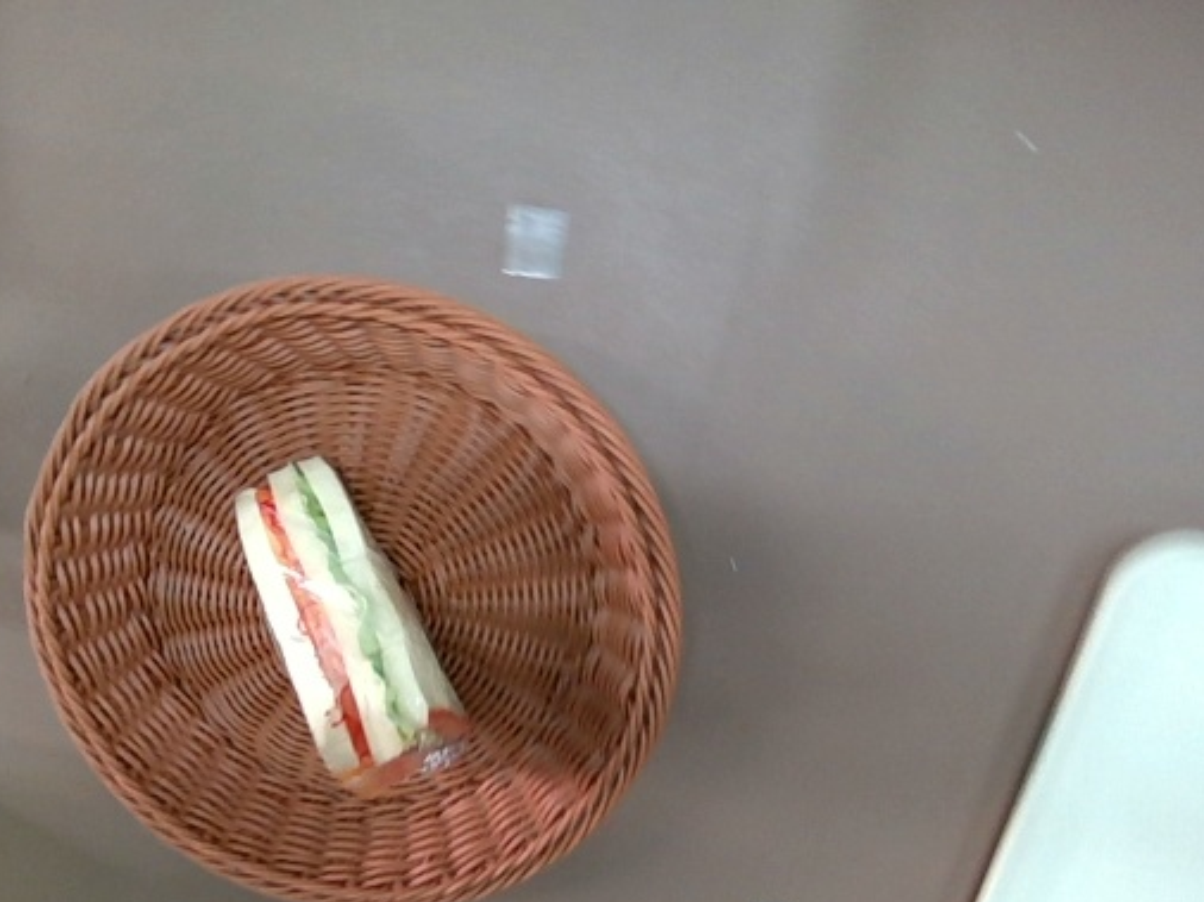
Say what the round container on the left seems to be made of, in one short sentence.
It seems to be made of woven brown wicker or a wicker-like plastic.
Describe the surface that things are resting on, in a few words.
A plain, smooth grey-brown surface
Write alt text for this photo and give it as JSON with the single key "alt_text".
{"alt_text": "A wrapped sandwich with red and green fillings lies in a round brown woven basket on a grey-brown surface, with part of a pale, round-cornered object at the lower right."}
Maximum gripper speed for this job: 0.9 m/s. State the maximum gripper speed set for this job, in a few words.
0.9 m/s
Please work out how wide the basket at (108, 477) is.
296 mm
